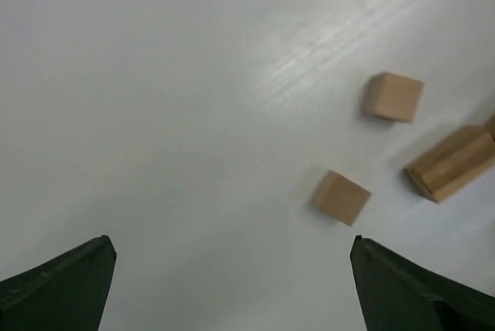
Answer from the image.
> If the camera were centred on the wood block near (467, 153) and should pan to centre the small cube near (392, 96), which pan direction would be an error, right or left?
Right.
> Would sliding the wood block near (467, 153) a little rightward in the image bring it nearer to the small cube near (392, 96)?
No.
